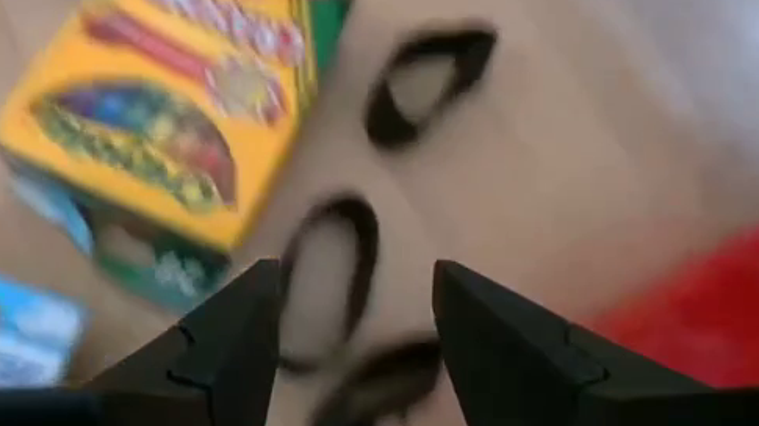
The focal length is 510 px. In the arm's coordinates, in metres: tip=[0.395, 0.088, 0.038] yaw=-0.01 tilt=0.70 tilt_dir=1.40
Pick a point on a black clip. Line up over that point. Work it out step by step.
Black clip: at (334, 277)
Going straight down, the gripper lands at: (325, 311)
Offset right in the picture ≈ 0.003 m
Offset up in the picture ≈ 0.010 m
Picture right, in the arm's axes = (cos(yaw), sin(yaw)) = (cos(-0.01), sin(-0.01)) = (1.000, -0.010)
Picture up, in the arm's axes = (-sin(yaw), cos(yaw)) = (0.010, 1.000)
Move = offset right · picture right + offset up · picture up = 0.003 · (1.000, -0.010) + 0.010 · (0.010, 1.000) = (0.003, 0.010) m
Target = tip + move = (0.395, 0.088) + (0.003, 0.010) = (0.398, 0.098) m
Length of the move = √(0.003² + 0.010²) = 0.010 m
Lined up to begin with (within 0.02 m)? 0.010 < 0.02, so yes
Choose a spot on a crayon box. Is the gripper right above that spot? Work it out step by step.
Crayon box: at (169, 104)
Going straight down, the gripper lands at: (325, 311)
Offset right in the picture ≈ -0.049 m
Offset up in the picture ≈ 0.053 m
Picture right, in the arm's axes = (cos(yaw), sin(yaw)) = (cos(-0.01), sin(-0.01)) = (1.000, -0.010)
Picture up, in the arm's axes = (-sin(yaw), cos(yaw)) = (0.010, 1.000)
Move = offset right · picture right + offset up · picture up = -0.049 · (1.000, -0.010) + 0.053 · (0.010, 1.000) = (-0.048, 0.053) m
Target = tip + move = (0.395, 0.088) + (-0.048, 0.053) = (0.347, 0.141) m
Length of the move = √((-0.048)² + 0.053²) = 0.072 m
Lined up (within 0.02 m)? 0.072 ≥ 0.02, so no
